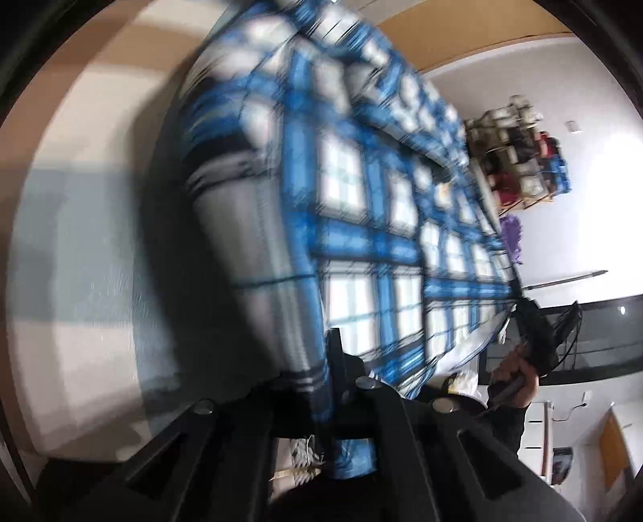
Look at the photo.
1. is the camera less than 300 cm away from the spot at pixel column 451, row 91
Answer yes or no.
yes
